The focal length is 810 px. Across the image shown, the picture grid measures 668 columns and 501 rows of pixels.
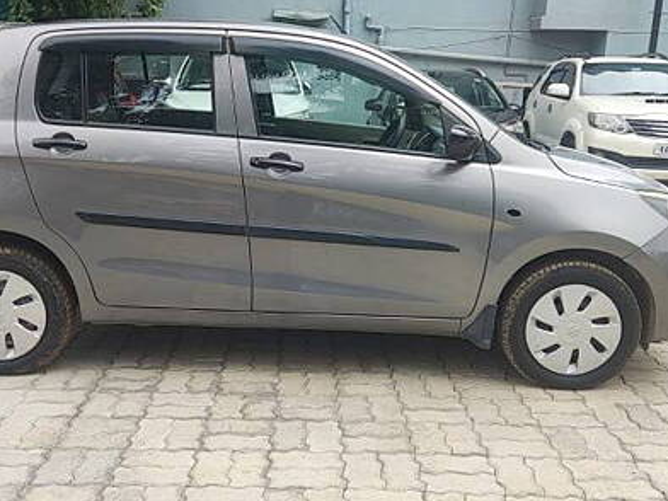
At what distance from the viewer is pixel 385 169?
12.6 feet

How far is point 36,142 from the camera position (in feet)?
12.5

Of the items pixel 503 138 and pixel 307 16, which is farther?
pixel 307 16

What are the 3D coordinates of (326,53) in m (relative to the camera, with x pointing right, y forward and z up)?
(-0.04, 3.88, 0.95)

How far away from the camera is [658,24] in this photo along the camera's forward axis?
44.5 feet

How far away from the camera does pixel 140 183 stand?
3.81 metres

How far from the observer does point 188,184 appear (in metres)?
3.81

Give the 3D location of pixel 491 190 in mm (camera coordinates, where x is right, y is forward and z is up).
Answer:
(738, 3841, 285)

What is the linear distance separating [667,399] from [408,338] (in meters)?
1.37

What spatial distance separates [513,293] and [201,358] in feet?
5.43

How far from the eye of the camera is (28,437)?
342 cm

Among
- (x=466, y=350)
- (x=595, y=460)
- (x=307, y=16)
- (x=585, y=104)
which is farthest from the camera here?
(x=307, y=16)

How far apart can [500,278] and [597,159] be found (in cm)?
100

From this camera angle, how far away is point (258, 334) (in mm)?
4676

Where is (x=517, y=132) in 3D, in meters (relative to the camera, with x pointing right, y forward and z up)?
(0.96, 4.30, 0.62)

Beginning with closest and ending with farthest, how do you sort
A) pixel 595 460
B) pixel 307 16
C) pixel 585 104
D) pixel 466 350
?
pixel 595 460
pixel 466 350
pixel 585 104
pixel 307 16

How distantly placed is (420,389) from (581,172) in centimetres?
132

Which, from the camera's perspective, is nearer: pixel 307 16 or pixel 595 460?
pixel 595 460

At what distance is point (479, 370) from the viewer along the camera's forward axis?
429 centimetres

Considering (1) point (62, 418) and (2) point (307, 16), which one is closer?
(1) point (62, 418)

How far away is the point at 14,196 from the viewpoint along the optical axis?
3800 millimetres

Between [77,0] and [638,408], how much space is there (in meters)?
8.72

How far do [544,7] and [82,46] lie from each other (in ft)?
38.8
